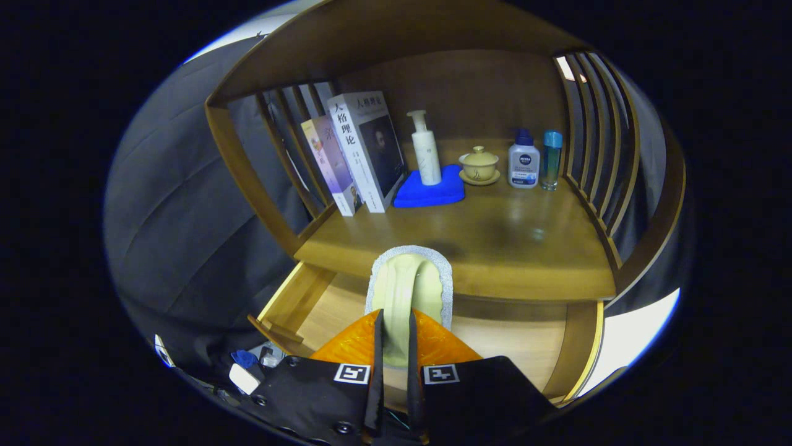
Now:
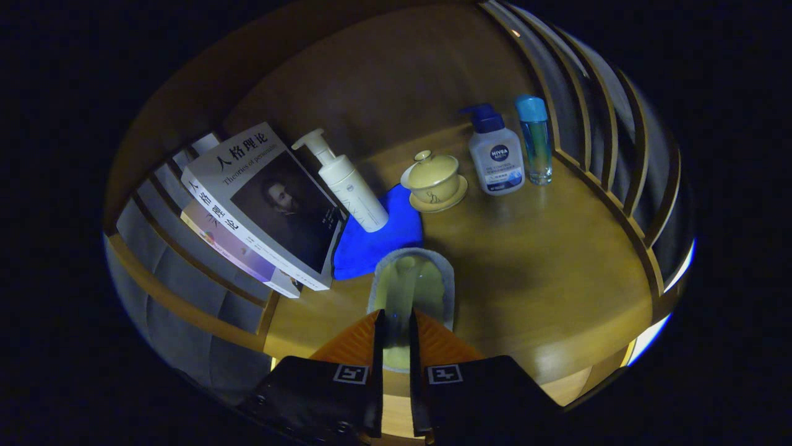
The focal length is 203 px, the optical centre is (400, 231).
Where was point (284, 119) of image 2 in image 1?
[393, 94]
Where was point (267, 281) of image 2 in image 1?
[338, 192]
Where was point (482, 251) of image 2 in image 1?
[497, 209]
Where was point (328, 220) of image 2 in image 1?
[397, 169]
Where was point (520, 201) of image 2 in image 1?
[530, 196]
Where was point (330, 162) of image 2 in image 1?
[422, 131]
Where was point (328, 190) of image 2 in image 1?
[402, 152]
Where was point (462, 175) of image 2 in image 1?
[497, 169]
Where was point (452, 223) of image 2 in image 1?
[482, 197]
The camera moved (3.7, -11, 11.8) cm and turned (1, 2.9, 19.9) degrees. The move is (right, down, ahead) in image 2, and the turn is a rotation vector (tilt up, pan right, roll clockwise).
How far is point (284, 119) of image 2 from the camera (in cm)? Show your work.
Match in image 1: (393, 94)
Lens distortion: too large to triangulate
Estimated depth ≈ 23.8 cm
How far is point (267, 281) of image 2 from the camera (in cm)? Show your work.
Match in image 1: (338, 192)
Lens distortion: too large to triangulate
Estimated depth ≈ 23.5 cm
